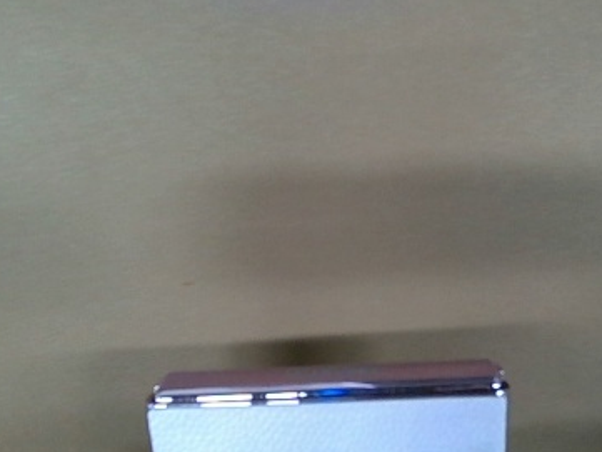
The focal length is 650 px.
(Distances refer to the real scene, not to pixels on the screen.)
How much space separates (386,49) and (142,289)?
9.3 centimetres

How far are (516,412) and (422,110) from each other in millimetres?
95

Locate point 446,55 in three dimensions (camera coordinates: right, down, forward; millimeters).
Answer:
(40, -46, 177)

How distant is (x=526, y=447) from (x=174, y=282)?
11.7 cm

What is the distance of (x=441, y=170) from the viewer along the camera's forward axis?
181mm

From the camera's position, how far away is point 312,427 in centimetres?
13.1

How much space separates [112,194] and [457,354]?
0.107 metres

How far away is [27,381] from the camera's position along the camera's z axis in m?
0.187

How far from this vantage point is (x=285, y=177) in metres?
0.181

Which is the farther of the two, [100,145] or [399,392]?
[100,145]

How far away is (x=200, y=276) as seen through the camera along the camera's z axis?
18.4 centimetres

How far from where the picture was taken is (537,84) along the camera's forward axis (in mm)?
178

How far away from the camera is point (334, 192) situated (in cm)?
18.1

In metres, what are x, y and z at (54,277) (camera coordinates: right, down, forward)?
(-0.066, 0.015, 0.184)

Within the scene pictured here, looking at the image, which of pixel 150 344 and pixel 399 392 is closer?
pixel 399 392

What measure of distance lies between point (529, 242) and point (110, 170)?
0.118m

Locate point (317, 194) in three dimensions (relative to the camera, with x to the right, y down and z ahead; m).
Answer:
(0.005, -0.008, 0.181)

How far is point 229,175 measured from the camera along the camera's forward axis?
0.594ft

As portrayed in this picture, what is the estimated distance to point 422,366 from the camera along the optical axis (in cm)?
13.9

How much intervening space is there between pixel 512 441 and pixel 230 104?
0.425ft
